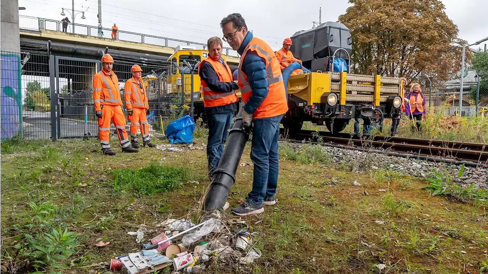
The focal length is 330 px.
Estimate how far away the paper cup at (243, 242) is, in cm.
255.5
